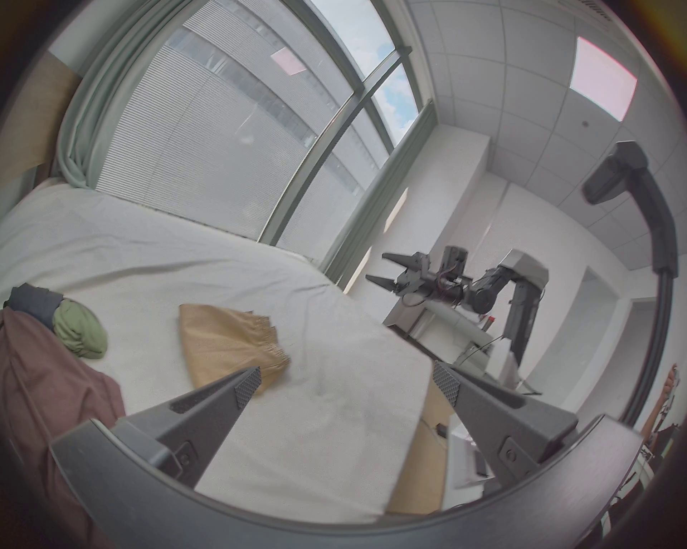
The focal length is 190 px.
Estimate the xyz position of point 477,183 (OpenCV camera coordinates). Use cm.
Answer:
(191.0, -129.6, 212.4)

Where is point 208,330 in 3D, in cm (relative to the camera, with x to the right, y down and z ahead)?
(-30.9, 12.9, 35.9)

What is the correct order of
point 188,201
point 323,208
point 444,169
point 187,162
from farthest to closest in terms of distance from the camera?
point 444,169
point 323,208
point 188,201
point 187,162

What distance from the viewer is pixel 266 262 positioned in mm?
1072

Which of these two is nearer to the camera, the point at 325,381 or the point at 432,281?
the point at 432,281

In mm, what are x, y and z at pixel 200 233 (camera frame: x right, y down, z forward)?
(-786, -223, 850)

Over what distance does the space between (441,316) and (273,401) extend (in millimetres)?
2354

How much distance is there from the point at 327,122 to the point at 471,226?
7.580ft

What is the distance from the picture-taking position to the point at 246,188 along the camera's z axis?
3.915 ft

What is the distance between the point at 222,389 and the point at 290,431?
1.174 feet

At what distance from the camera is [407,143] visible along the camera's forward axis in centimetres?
183.6

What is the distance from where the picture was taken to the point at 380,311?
217.1 centimetres

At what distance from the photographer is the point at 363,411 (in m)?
0.44

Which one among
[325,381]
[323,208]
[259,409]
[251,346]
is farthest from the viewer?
[323,208]

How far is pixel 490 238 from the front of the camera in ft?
7.16

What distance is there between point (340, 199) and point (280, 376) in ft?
5.68

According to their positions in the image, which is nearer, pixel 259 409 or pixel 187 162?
pixel 259 409

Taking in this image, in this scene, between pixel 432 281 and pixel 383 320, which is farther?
pixel 383 320

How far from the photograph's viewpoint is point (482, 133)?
1707mm

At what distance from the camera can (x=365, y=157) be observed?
1.73 metres

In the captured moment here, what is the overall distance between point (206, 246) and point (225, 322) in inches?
23.18

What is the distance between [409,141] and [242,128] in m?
1.81

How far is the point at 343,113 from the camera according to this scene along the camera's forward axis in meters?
1.30
